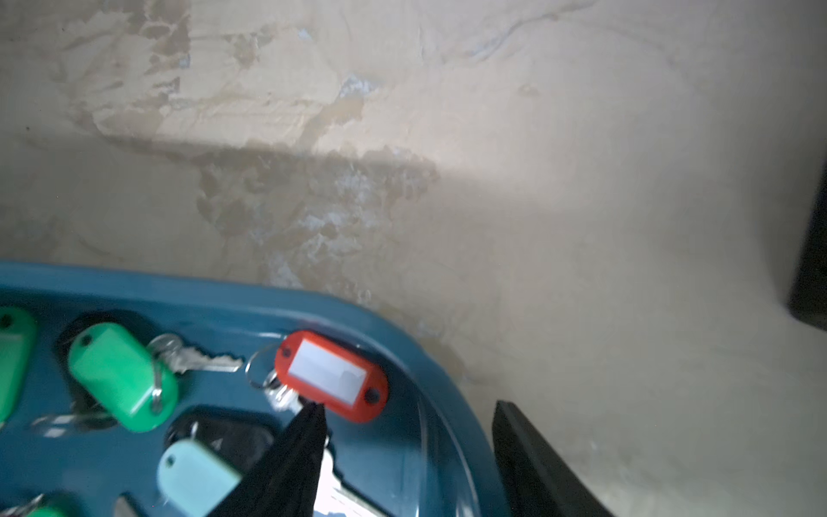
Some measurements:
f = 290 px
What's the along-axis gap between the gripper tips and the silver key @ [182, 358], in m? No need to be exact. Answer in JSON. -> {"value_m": 0.04}
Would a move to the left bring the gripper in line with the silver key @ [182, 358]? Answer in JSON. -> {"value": true}
